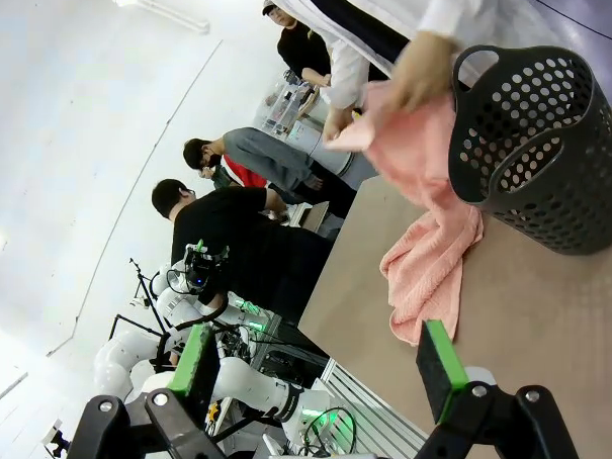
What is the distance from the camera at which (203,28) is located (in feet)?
11.973

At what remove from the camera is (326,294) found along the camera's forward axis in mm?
1169

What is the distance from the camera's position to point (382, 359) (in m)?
0.736

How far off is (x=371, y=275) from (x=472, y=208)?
0.378 meters

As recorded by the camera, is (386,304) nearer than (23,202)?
Yes

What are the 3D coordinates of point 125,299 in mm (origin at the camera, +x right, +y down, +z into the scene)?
(-1882, 732, 3462)

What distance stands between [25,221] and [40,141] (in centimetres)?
86.8

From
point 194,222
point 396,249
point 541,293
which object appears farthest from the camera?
point 194,222

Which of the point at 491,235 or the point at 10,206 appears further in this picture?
the point at 10,206

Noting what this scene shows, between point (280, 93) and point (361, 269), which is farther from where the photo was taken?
point (280, 93)

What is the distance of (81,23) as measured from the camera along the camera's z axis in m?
3.069

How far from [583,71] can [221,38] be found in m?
4.117

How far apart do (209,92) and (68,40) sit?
5.931 ft

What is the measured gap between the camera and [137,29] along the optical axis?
3325 mm

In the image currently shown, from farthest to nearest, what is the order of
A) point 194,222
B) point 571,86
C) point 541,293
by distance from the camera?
point 194,222 > point 541,293 > point 571,86

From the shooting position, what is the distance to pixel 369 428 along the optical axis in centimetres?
85.3

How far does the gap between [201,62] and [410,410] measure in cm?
394.3

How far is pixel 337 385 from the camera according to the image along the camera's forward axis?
1106 mm

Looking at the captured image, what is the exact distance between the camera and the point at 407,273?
0.717 meters

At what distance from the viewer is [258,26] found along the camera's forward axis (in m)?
3.639

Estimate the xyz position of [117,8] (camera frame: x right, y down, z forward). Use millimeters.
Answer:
(-2125, -2509, 3215)

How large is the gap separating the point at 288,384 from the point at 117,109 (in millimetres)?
3453

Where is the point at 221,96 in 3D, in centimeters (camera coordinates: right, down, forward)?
(-91.4, -143.5, 370.1)
